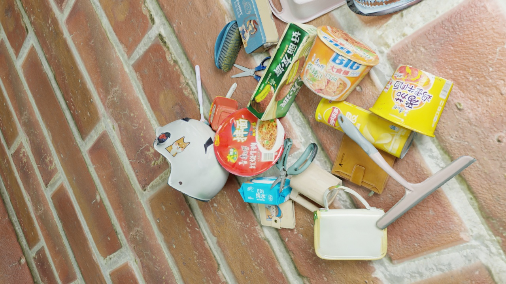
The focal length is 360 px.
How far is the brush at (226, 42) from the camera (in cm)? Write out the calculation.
Opposite edges: (236, 20), (217, 68)
Real size parallel to the image plane: about 14.3 cm
Size in the image = sqrt((236 - 217)^2 + (68 - 20)^2) = 52 px
Depth = focal length * real size / size in the image = 360 * 14.3 / 52 = 99.0 cm
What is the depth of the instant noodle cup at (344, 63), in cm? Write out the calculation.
Opposite edges: (318, 27), (377, 64)
Real size parallel to the image plane: about 15.4 cm
Size in the image = sqrt((377 - 318)^2 + (64 - 27)^2) = 70 px
Depth = focal length * real size / size in the image = 360 * 15.4 / 70 = 79.2 cm
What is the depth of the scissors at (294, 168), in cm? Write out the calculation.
Opposite edges: (289, 138), (271, 188)
Real size parallel to the image plane: about 13.3 cm
Size in the image = sqrt((289 - 271)^2 + (188 - 138)^2) = 53 px
Depth = focal length * real size / size in the image = 360 * 13.3 / 53 = 90.3 cm
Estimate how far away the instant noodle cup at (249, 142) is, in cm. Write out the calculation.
Opposite edges: (213, 142), (283, 142)
Real size parallel to the image plane: about 18.9 cm
Size in the image = 283 - 213 = 70 px
Depth = focal length * real size / size in the image = 360 * 18.9 / 70 = 97.2 cm
